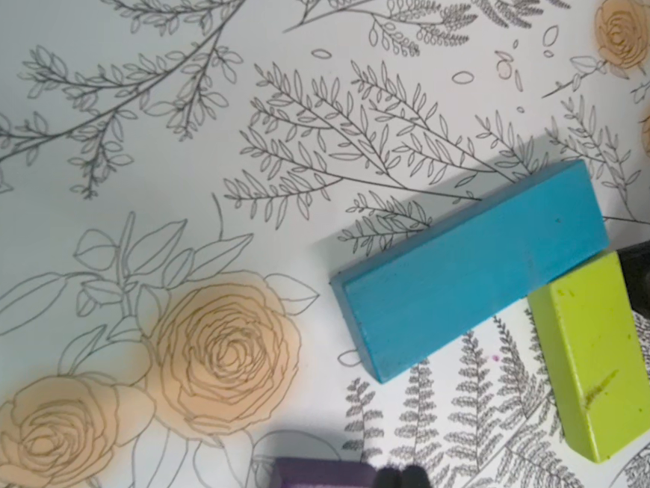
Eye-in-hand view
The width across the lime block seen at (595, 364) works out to 3.3 cm.
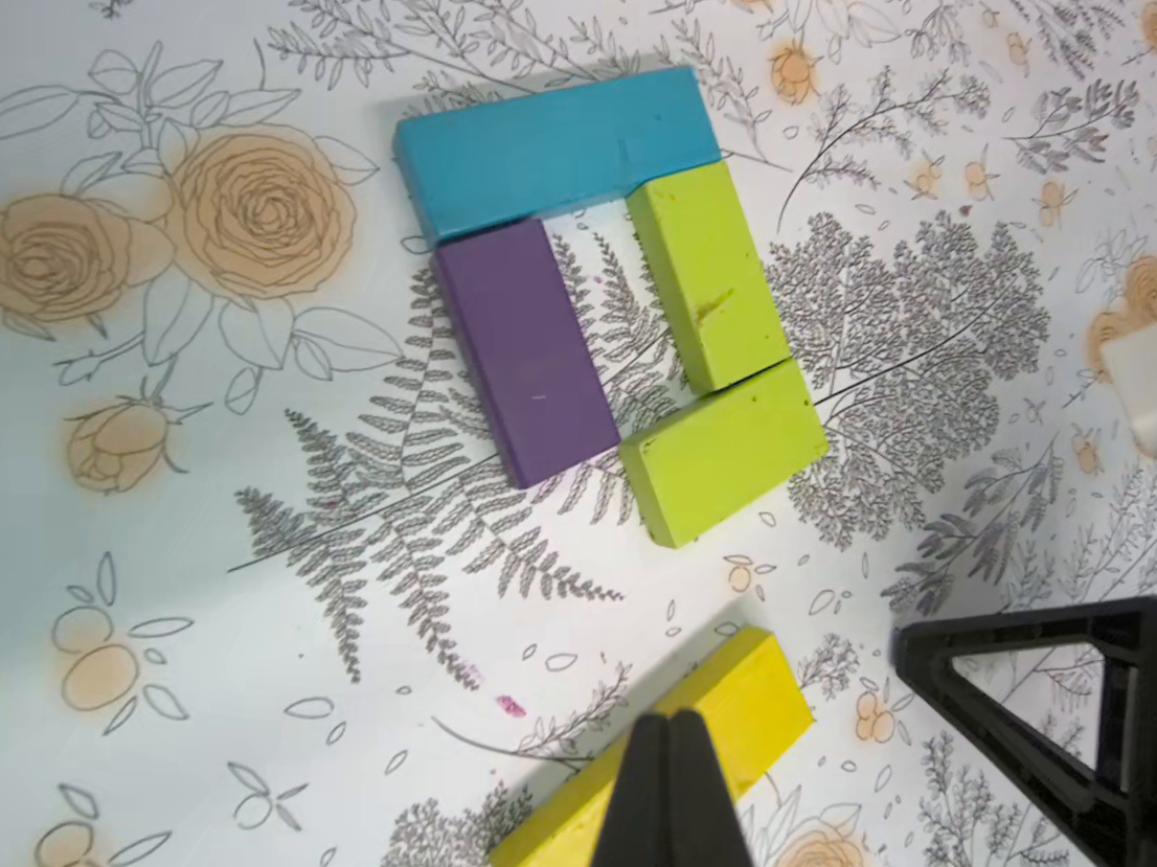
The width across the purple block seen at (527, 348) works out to 3.0 cm.
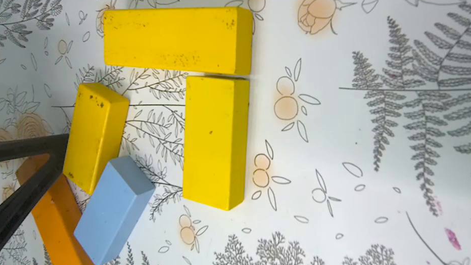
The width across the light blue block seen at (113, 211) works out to 3.2 cm.
